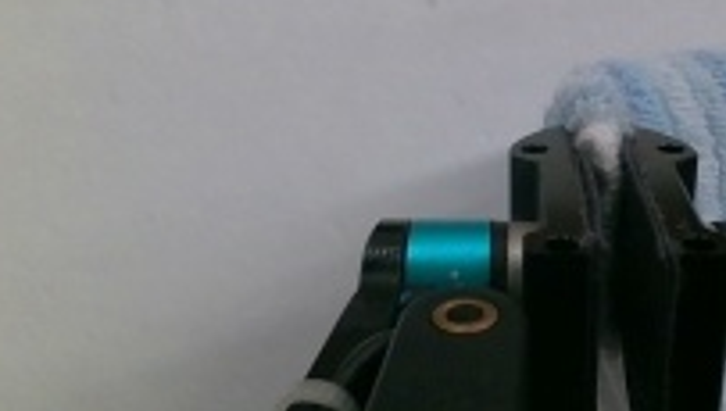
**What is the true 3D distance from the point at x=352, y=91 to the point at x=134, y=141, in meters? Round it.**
0.04 meters.

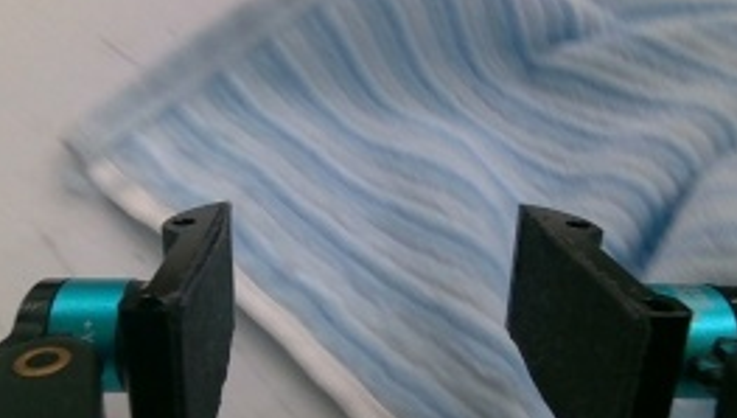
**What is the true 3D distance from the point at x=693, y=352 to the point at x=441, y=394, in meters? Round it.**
0.08 meters.

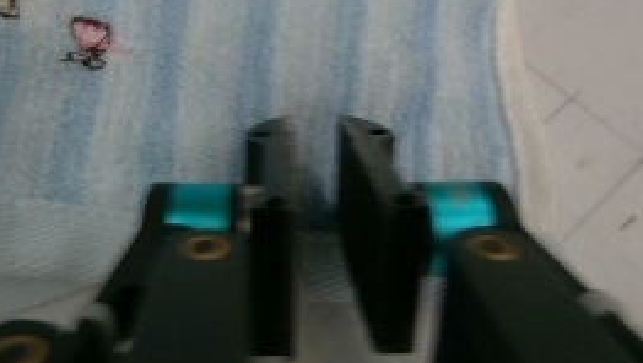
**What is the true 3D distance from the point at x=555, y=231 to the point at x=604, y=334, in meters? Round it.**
0.06 meters.

